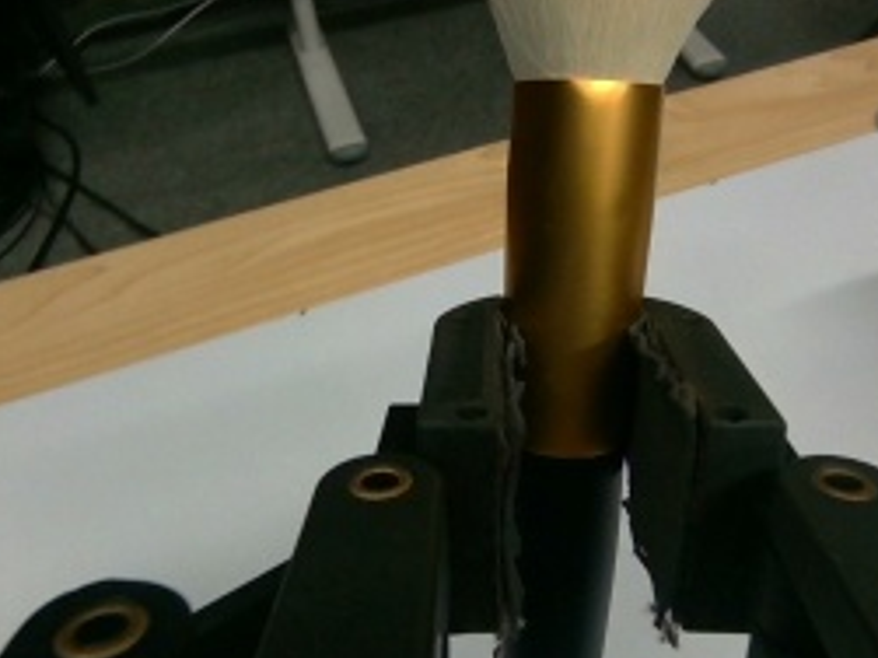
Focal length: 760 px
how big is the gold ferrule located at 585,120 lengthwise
0.041 meters
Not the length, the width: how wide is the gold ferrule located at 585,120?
0.016 meters
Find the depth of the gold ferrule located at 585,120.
0.077 meters
